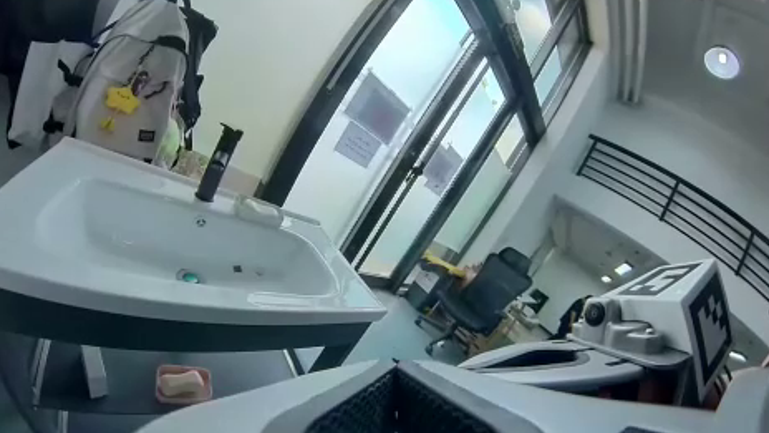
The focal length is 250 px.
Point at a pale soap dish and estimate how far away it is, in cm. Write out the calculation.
Pixel: (257, 211)
Edge pixels: (235, 204), (281, 219)
Span in pixels = sqrt((281 - 235)**2 + (219 - 204)**2) = 48 px
Real span ~ 11.6 cm
Distance = focal length * real span / span in pixels = 250 * 11.6 / 48 = 60.4 cm
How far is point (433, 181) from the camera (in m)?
2.201
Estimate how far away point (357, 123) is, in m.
1.483
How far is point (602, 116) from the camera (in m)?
3.488
